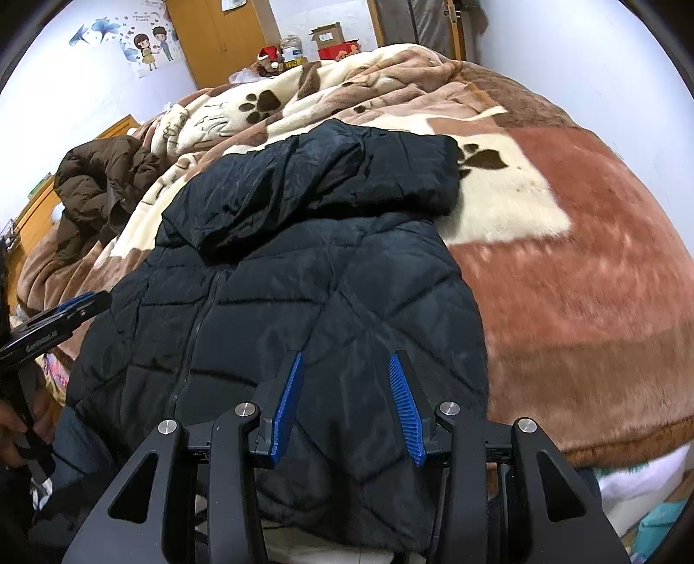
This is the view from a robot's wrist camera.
**Question:** Which has more distance from the camera: the spot at (542, 345) or the spot at (486, 445)?
**Answer:** The spot at (542, 345)

**Question:** depth from camera for the spot at (217, 132)
(in m)
**Answer:** 0.685 m

**Question:** What's the as-the-crow-flies distance from the spot at (486, 445) to the spot at (542, 345) (m)?
**Answer:** 0.166 m

**Question:** Camera distance of the spot at (468, 183) (m)?
**Answer:** 0.327 m

